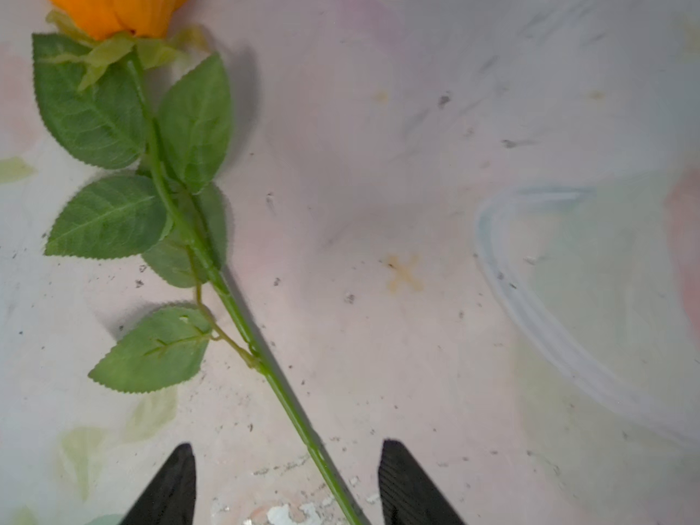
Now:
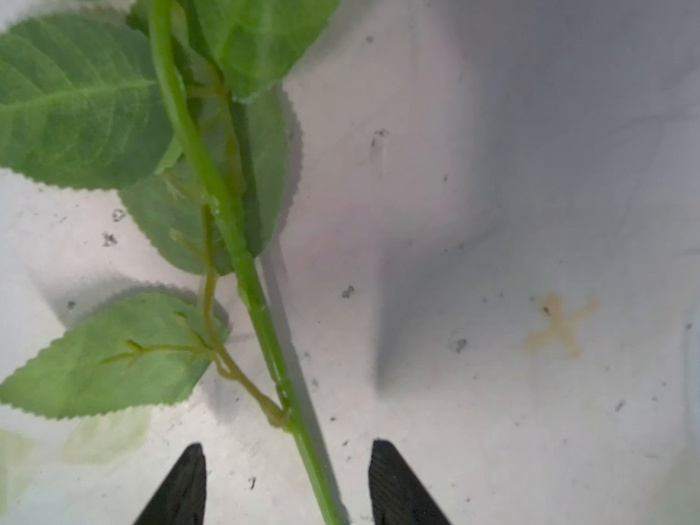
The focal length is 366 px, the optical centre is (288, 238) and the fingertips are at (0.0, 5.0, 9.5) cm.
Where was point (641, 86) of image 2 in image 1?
[388, 144]
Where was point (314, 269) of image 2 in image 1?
[254, 272]
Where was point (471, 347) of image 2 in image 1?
[357, 298]
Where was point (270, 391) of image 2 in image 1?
[243, 345]
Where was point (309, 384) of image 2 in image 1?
[269, 346]
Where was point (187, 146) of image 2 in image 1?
[175, 218]
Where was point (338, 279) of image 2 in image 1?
[269, 275]
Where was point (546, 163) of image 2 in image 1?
[358, 188]
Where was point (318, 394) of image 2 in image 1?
[277, 351]
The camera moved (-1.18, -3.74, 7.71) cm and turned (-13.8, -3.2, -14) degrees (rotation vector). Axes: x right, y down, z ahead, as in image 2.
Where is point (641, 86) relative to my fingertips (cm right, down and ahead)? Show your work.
Match in image 1: (388, 144)
Lens distortion: small
Without the rotation = (388, 144) rotated by (13.8, 3.2, 14) degrees = (454, 74)
Parallax in x = 454 - 641 = -187 px
Pixels from centre = 454 - 288 = 166 px
Depth = (focal length * move right - pixels from centre * move ahead) / parallax = (366 * (-1.18) - 166 * 7.71) / (-187) = (-431.88 - 1279.86) / (-187) = -1711.74 / (-187) = 9.2 cm
Right of the camera ≈ 8.9 cm
Down from the camera ≈ -3.6 cm
Offset = (right, down, depth) - fingertips = (8.9, -3.6, 9.2) - (0.0, 5.0, 9.5) = (8.9, -8.6, -0.3) cm
If I closed now, would that point be between the fingertips? no
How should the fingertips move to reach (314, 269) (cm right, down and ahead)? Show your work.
Match in image 1: (254, 272)
Lens distortion: small
Without the rotation = (254, 272) rotated by (13.8, 3.2, 14) degrees = (278, 177)
Parallax in y = 177 - 269 = -92 px
Pixels from centre = 177 - 238 = -61 px
Depth = (focal length * move down - pixels from centre * move ahead) / parallax = (366 * (-3.74) - (-61) * 7.71) / (-92) = (-1368.84 - (-470.31)) / (-92) = -898.53 / (-92) = 9.8 cm
Right of the camera = (x - centre x) * depth / focal length = (314 - 288) * 9.8 / 366 = 0.7 cm
Down from the camera = (y - centre y) * depth / focal length = (269 - 238) * 9.8 / 366 = 0.8 cm
Offset = (right, down, depth) - fingertips = (0.7, 0.8, 9.8) - (0.0, 5.0, 9.5) = (0.7, -4.2, 0.3) cm
If I closed now, would that point be between the fingertips? no
